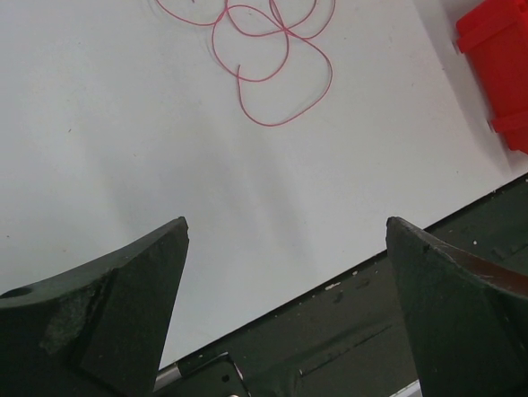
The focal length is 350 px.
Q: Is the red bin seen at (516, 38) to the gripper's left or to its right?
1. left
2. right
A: 2.
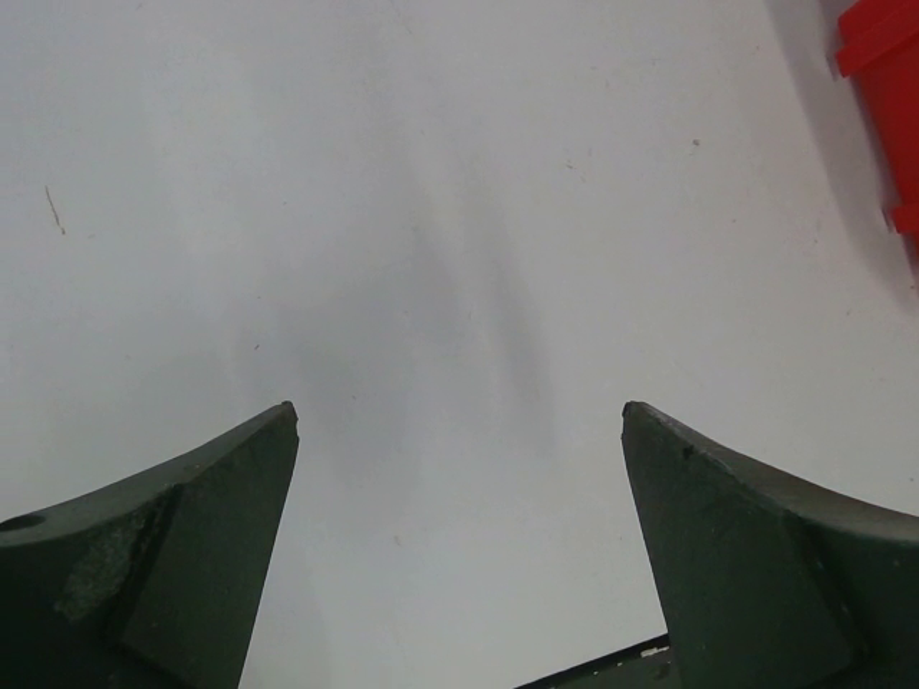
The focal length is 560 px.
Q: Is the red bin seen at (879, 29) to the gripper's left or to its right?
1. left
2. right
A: 2.
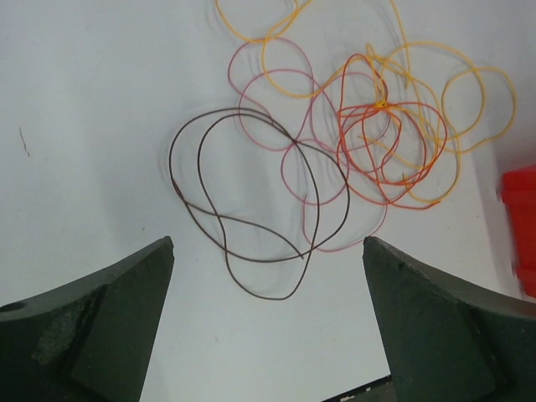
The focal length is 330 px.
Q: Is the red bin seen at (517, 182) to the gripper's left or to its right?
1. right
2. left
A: 1.
